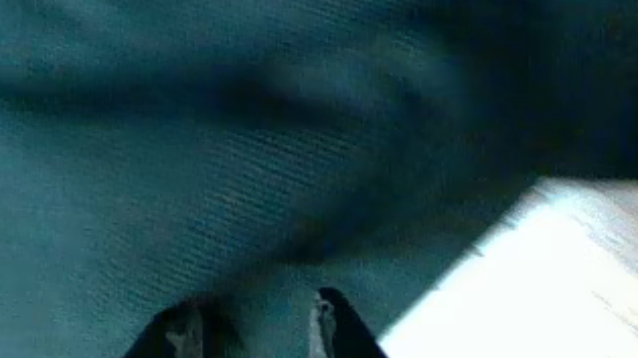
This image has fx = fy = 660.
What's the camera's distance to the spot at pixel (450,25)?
0.115 meters
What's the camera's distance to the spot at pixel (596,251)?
0.124 meters
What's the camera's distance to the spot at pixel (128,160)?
0.149 meters
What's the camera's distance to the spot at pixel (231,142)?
0.136 meters
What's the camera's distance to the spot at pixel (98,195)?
0.154 meters
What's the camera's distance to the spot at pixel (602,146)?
0.115 meters
